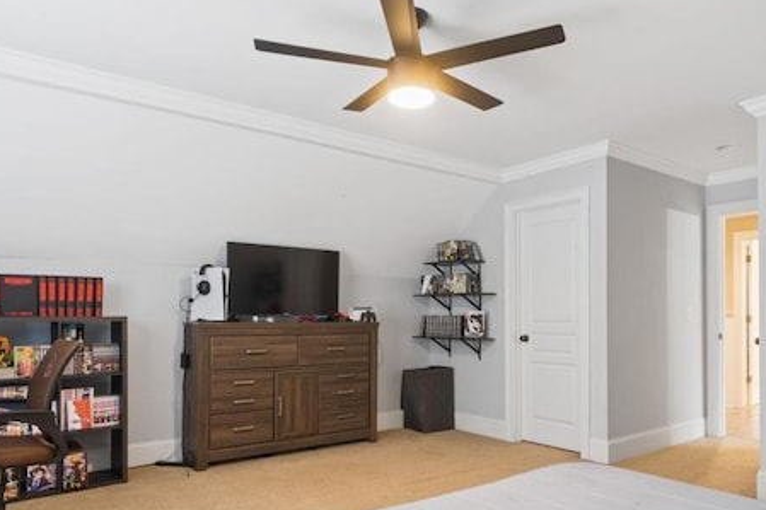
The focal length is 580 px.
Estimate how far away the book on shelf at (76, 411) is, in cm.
364.5
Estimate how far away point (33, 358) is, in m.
3.491
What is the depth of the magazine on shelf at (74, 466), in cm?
355.9
